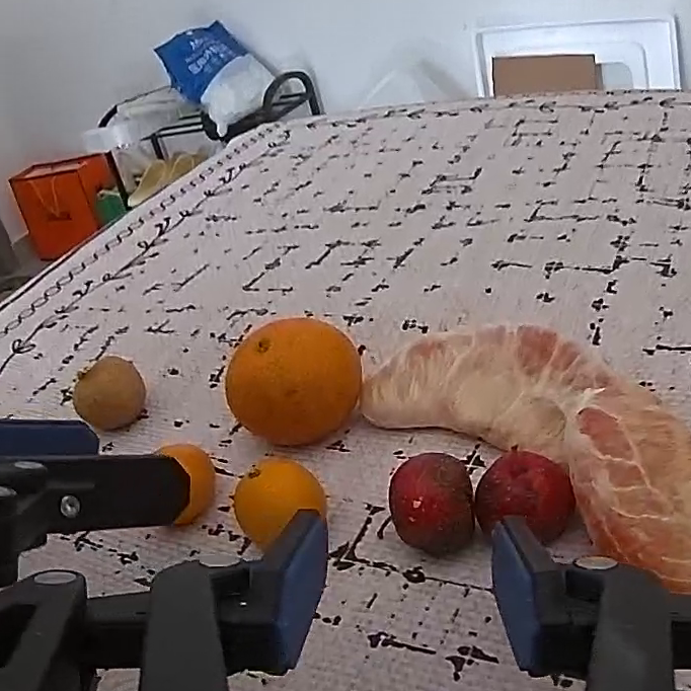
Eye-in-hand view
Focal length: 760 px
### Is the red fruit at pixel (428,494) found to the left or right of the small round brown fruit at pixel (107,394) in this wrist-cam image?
right

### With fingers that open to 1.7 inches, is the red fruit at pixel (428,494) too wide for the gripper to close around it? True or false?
false

